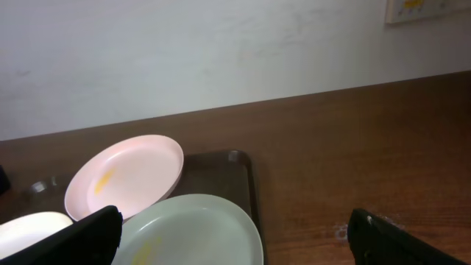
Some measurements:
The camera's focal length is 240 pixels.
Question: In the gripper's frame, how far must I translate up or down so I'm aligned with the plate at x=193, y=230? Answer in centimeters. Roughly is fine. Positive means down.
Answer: 16

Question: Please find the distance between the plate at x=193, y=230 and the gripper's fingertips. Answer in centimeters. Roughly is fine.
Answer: 22

